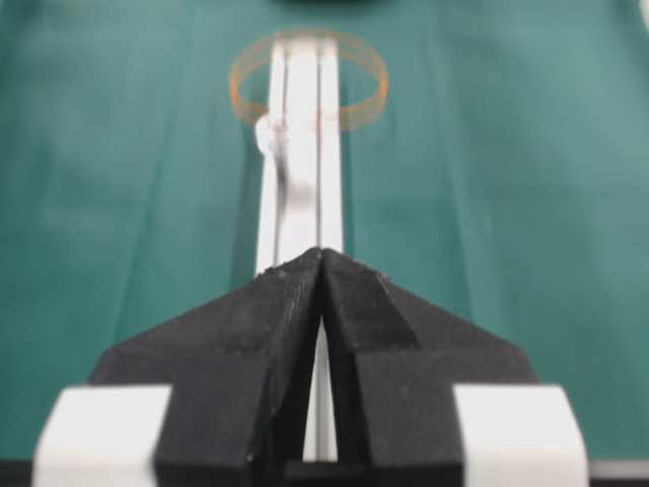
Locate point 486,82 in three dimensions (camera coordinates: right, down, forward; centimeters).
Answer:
(15.5, -14.0, 57.7)

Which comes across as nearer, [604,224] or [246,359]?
[246,359]

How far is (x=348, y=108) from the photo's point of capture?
561mm

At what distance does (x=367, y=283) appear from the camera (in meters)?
0.098

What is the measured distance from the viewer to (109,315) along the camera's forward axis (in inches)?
16.93

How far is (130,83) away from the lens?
1.887ft

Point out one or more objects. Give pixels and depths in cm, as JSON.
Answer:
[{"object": "rubber", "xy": [377, 95], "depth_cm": 56.7}]

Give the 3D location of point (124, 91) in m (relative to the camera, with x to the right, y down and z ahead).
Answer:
(-0.166, -0.130, 0.568)

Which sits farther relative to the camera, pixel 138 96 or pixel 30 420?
pixel 138 96

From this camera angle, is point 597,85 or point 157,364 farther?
point 597,85

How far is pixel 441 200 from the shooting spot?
489 mm

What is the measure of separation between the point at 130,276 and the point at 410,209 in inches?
8.21

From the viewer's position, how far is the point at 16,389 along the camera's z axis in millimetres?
396

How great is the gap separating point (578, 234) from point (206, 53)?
36.3cm

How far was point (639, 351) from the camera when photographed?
0.410 meters

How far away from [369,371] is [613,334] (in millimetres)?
405

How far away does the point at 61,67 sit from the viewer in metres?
0.588

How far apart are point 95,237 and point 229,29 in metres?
0.264
